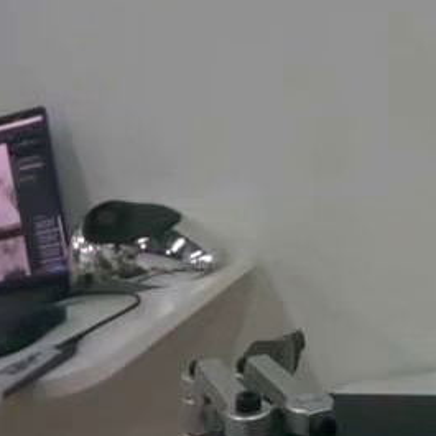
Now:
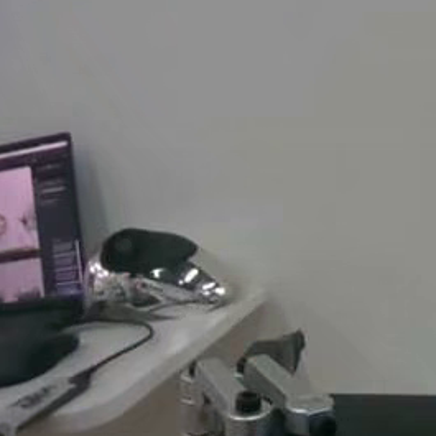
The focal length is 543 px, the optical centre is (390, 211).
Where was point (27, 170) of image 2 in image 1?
[3, 147]
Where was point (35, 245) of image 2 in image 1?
[17, 224]
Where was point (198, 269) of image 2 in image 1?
[184, 238]
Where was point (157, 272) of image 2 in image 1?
[142, 242]
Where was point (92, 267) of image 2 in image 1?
[76, 242]
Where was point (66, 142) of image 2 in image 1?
[41, 116]
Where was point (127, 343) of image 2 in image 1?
[114, 311]
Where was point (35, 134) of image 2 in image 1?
[9, 110]
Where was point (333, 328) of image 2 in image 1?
[323, 290]
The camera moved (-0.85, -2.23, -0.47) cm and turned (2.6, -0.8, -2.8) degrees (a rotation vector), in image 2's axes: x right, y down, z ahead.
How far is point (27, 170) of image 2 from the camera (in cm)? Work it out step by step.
In image 1: (3, 147)
Lens distortion: too large to triangulate
Depth ≈ 76.2 cm
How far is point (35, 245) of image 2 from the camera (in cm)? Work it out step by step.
In image 1: (17, 224)
Lens distortion: too large to triangulate
Depth ≈ 76.1 cm
